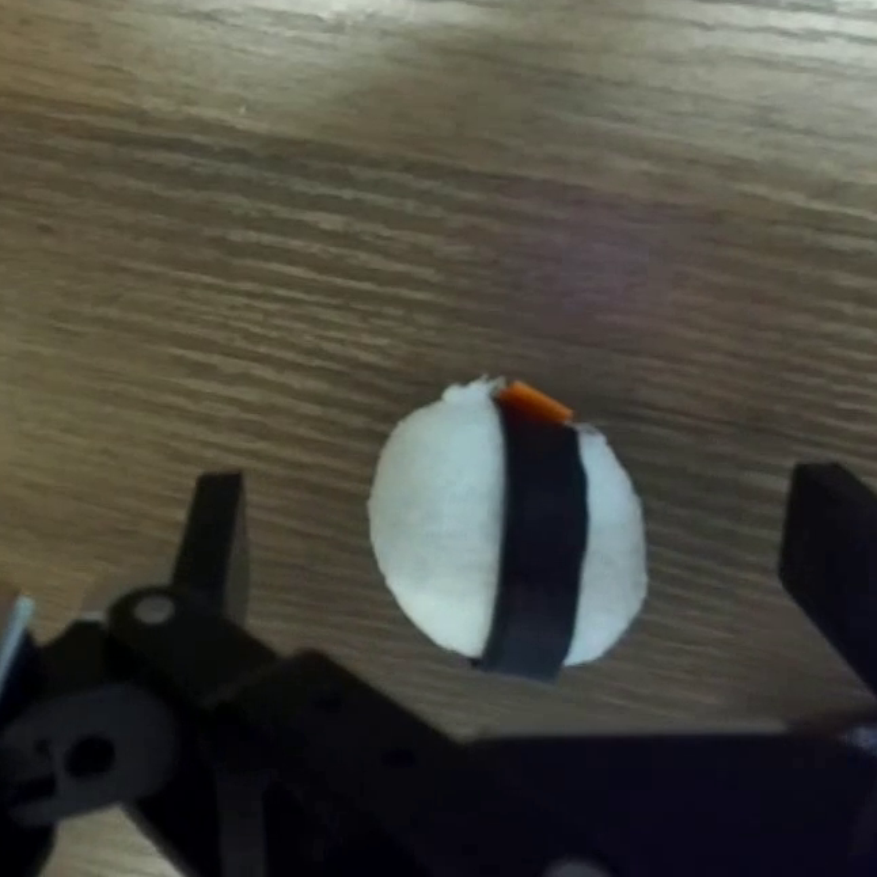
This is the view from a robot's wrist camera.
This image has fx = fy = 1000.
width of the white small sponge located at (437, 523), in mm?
42 mm

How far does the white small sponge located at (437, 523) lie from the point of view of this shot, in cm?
15.4 cm

